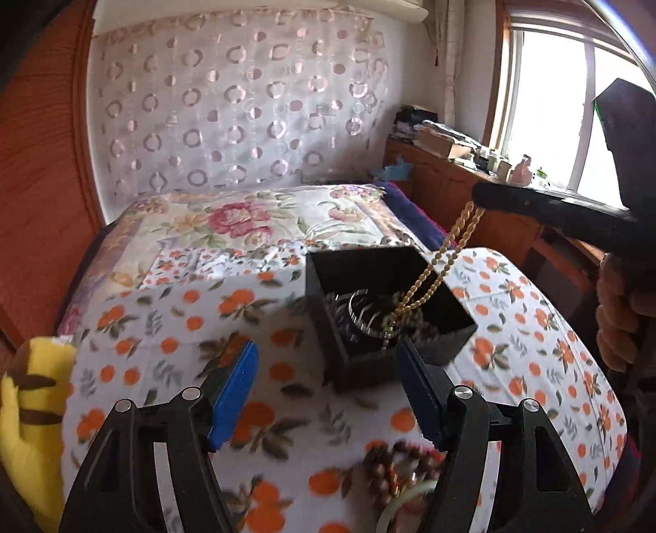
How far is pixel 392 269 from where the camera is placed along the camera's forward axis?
28.5cm

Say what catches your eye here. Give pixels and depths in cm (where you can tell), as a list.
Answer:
- black jewelry box [447, 311]: 22.8 cm
- wooden cabinet [451, 196]: 148.2 cm
- yellow plush toy [29, 431]
- necklace [434, 275]
- silver bangle [360, 308]

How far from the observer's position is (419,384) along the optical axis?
83 mm

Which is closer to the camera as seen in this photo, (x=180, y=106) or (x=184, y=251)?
(x=184, y=251)

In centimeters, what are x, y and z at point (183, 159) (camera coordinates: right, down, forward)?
(-108.5, -90.5, 152.1)

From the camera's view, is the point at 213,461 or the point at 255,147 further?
the point at 255,147

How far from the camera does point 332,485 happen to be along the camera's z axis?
5.34 inches

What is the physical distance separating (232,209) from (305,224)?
35.5 cm

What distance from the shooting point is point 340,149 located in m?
1.887

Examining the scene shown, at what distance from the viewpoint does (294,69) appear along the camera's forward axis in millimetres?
1363

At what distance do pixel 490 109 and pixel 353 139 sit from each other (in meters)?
1.178

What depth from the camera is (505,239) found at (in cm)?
115.4

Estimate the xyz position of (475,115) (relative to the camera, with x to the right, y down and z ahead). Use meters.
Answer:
(1.174, -1.299, 1.432)

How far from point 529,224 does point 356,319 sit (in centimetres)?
130.2

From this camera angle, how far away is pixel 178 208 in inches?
39.14

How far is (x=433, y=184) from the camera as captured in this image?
5.273ft

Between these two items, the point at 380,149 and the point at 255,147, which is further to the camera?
the point at 380,149

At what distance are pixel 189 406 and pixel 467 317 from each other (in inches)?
8.62
